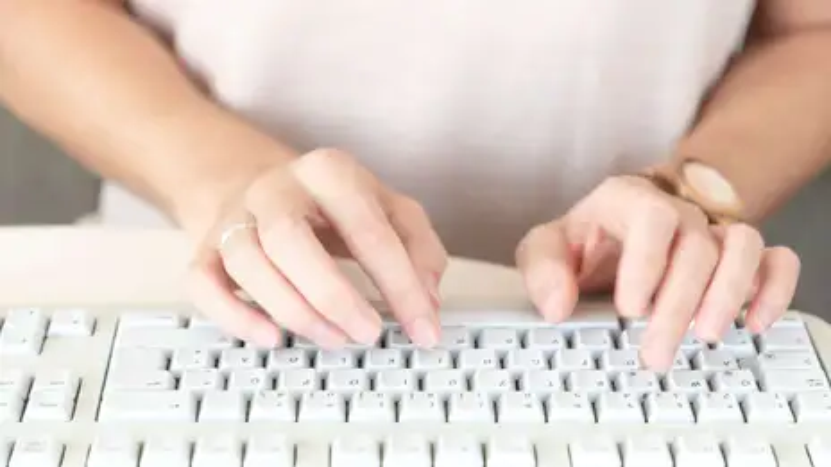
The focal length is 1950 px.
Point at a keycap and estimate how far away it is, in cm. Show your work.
Location: (509, 451)
Edge pixels: (486, 451), (534, 455)
Size in the image = sqrt((534 - 486)^2 + (455 - 451)^2) = 48 px
Real size ≈ 1.8 cm
Distance from the camera = focal length * real size / size in the image = 1950 * 1.8 / 48 = 73.1 cm
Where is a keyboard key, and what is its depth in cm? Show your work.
Location: (149, 407)
Edge pixels: (101, 407), (194, 407)
Size in the image = 194 - 101 = 93 px
Real size ≈ 3.5 cm
Distance from the camera = focal length * real size / size in the image = 1950 * 3.5 / 93 = 73.4 cm
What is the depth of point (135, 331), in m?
0.789
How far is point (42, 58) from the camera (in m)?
0.975
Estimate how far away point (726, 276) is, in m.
0.798
